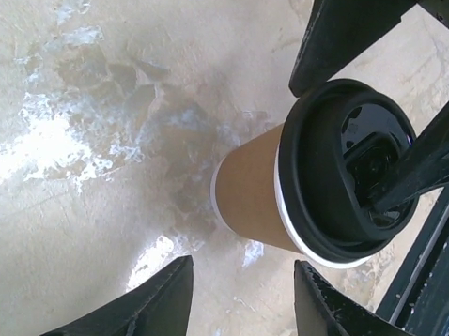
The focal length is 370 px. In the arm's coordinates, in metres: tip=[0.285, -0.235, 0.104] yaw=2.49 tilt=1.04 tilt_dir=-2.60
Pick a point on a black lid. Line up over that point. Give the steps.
Black lid: at (345, 133)
Spot straight below the gripper: (166, 256)
Gap right in the image ≈ 0.041 m
Gap up in the image ≈ 0.057 m
Image right, in the arm's axes = (cos(yaw), sin(yaw)) = (cos(2.49), sin(2.49)) = (-0.795, 0.606)
Image up, in the arm's axes = (-sin(yaw), cos(yaw)) = (-0.606, -0.795)
Move = gap right × image right + gap up × image up = 0.041 × (-0.795, 0.606) + 0.057 × (-0.606, -0.795) = (-0.067, -0.020) m
New position = tip + move = (0.285, -0.235) + (-0.067, -0.020) = (0.218, -0.255) m
Length of the move = √((-0.067)² + (-0.020)²) = 0.070 m
Already lined up (within 0.02 m)? 0.070 ≥ 0.02, so no
